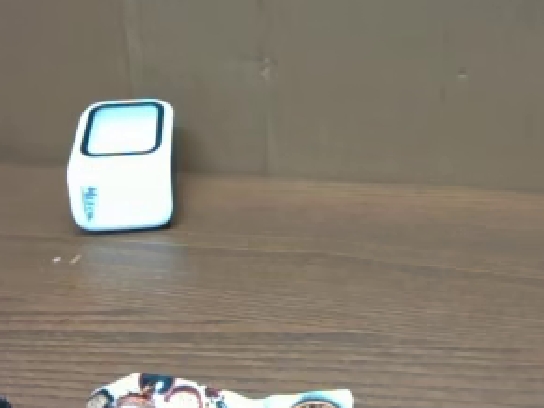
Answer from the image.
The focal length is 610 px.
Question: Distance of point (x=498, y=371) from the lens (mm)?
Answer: 364 mm

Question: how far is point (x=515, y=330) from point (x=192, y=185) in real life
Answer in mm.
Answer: 362 mm

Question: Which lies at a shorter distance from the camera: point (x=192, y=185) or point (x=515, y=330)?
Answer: Point (x=515, y=330)

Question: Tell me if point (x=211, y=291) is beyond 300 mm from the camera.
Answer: Yep

